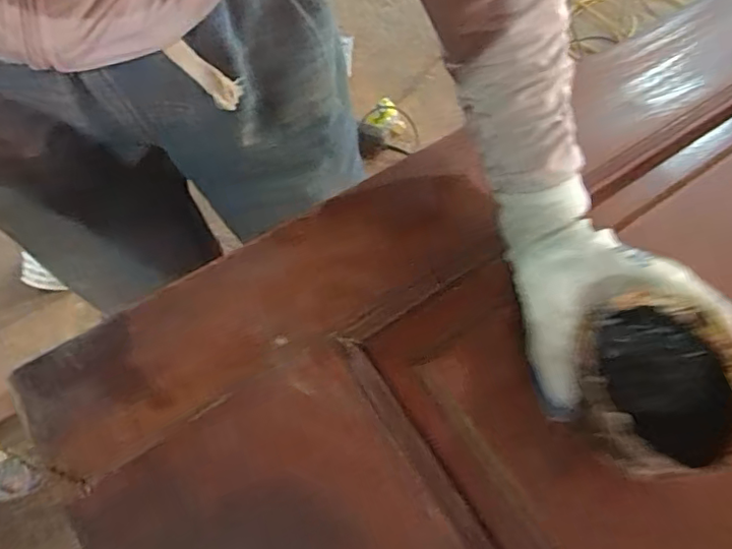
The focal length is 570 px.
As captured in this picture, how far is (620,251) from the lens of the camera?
1.116 ft

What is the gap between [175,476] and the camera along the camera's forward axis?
34.3 centimetres

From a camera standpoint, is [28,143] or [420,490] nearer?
[420,490]

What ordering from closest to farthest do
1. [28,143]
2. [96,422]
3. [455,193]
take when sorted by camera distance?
[96,422], [455,193], [28,143]

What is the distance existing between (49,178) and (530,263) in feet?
1.307

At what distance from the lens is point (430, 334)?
38.2 cm

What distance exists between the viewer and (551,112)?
336mm

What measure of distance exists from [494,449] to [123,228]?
1.388 ft

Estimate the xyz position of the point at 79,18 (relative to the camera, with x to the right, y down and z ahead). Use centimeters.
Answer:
(-16.8, -15.2, 34.7)

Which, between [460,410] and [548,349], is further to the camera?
[460,410]

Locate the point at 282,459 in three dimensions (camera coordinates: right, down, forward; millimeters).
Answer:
(-48, 108, 344)

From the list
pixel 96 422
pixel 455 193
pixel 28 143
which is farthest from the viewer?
pixel 28 143

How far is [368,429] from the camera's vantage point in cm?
35.2

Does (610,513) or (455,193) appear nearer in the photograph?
(610,513)

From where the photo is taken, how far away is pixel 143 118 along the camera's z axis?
0.471m

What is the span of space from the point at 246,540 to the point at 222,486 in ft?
0.107

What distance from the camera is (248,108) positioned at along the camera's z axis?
0.460 metres

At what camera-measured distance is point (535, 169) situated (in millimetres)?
334

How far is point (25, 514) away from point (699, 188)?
1180 millimetres

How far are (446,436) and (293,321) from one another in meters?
0.124

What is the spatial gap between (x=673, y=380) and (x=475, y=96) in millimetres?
209

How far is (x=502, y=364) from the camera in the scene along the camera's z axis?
0.367 meters

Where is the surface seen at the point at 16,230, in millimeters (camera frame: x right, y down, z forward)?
(-321, -42, 555)
